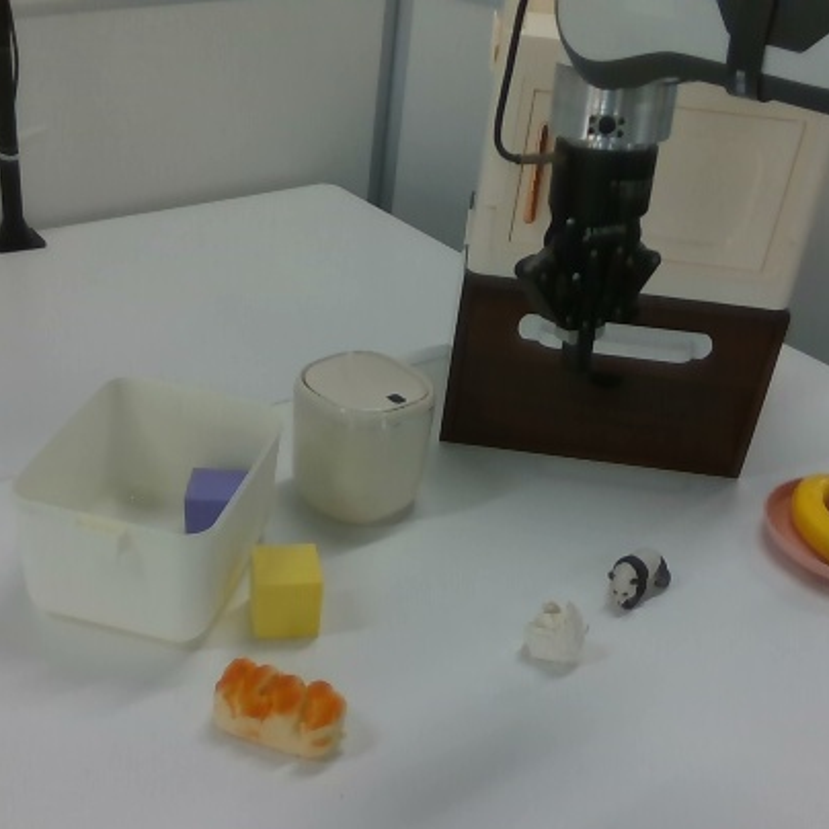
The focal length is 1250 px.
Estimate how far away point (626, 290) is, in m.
0.976
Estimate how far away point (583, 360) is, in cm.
98.7
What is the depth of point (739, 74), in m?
0.693
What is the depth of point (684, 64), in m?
0.715
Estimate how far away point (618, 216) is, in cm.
90.8
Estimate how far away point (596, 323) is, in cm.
97.4
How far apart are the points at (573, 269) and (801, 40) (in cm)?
29.7
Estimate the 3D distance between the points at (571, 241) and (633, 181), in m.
0.061
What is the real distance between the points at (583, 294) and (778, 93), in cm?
28.2
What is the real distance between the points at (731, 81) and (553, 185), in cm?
23.9
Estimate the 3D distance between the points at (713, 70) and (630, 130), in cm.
17.2
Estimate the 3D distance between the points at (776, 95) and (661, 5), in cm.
8.7
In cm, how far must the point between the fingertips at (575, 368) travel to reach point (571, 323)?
4.6
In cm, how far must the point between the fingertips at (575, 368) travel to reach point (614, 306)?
5.8
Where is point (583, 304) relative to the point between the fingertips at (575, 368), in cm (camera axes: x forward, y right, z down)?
-4.0, -0.1, -4.5
